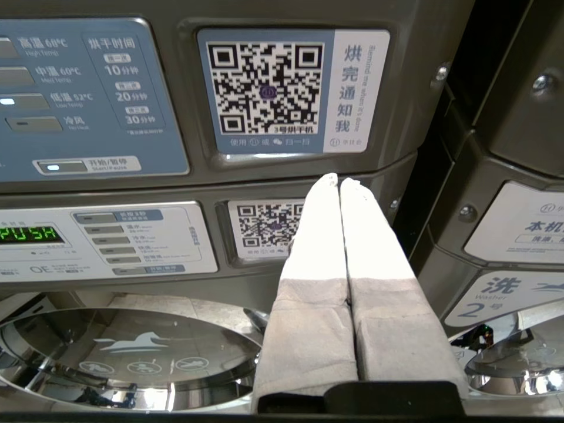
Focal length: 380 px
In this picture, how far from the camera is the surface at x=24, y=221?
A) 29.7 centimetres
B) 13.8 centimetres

A

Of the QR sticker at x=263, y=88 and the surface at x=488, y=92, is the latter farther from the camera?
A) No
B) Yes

B

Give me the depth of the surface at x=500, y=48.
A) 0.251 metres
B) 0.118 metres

A

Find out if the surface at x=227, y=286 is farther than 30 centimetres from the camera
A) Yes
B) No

A

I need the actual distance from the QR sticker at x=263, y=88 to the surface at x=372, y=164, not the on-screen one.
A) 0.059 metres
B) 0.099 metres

B

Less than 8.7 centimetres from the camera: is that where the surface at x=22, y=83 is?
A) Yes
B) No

B

